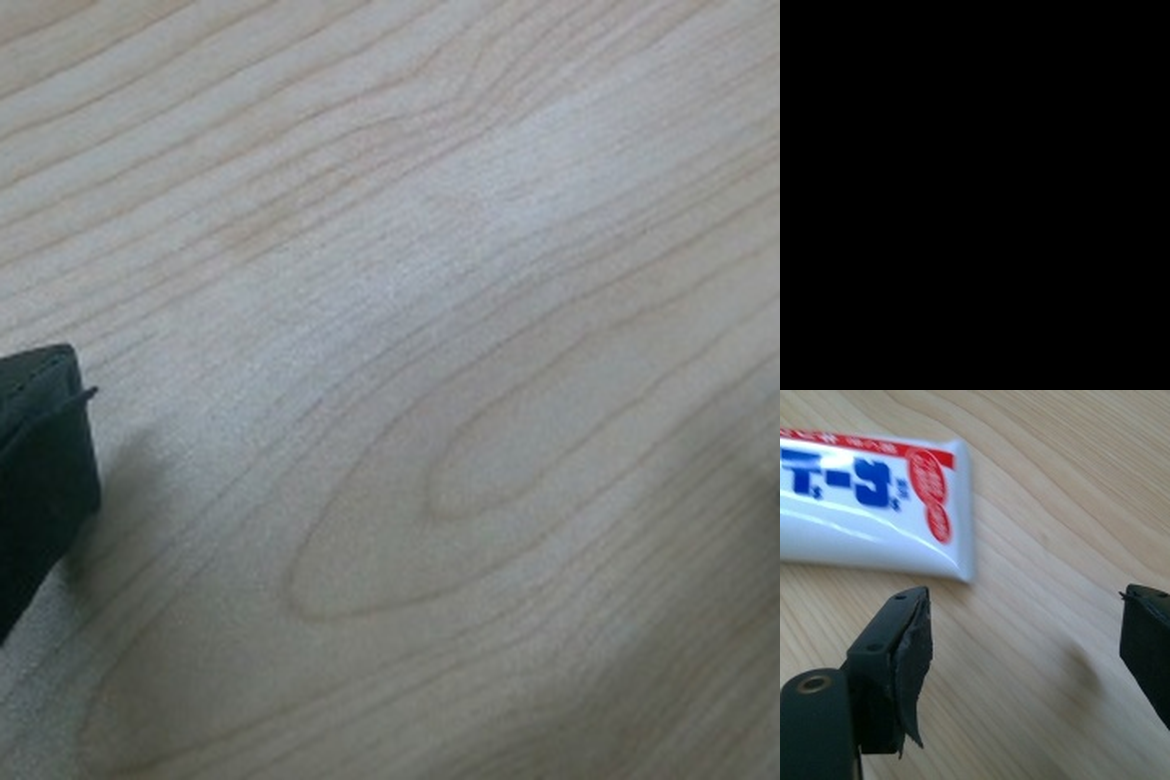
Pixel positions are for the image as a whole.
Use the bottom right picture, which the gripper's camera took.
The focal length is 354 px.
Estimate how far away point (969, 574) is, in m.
0.126
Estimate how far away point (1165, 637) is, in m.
0.077
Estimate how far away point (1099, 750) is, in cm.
11.1
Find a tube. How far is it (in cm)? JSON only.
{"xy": [808, 496], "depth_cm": 10.8}
